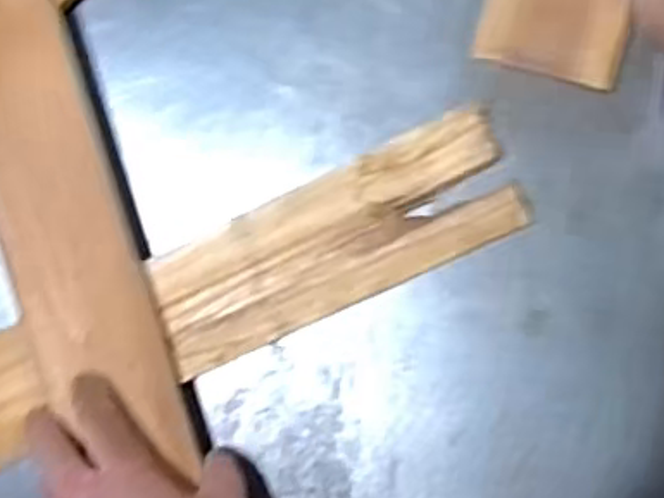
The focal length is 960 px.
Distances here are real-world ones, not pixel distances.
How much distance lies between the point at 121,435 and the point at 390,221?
0.202 meters

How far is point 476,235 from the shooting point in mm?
580

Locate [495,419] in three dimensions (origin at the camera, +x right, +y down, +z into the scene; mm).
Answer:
(99, 104, 584)

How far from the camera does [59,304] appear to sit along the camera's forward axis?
567 millimetres

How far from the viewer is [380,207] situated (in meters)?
0.574

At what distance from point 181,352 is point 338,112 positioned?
177mm

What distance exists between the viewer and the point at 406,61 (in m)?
0.593

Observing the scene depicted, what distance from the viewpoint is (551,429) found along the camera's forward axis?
581 mm

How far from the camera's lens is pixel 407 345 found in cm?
58.5

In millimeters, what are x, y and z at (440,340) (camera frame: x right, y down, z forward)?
(66, 56, 585)

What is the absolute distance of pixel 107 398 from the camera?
1.825ft

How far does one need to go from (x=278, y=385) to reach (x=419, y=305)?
9.9 centimetres

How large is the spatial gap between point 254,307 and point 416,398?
114 millimetres

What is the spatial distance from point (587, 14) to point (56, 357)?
367 mm

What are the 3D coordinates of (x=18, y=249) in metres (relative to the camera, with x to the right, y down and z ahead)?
(-0.189, 0.000, 0.570)

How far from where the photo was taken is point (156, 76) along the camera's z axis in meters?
0.601

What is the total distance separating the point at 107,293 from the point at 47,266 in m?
0.040

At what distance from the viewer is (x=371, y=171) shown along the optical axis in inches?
22.47
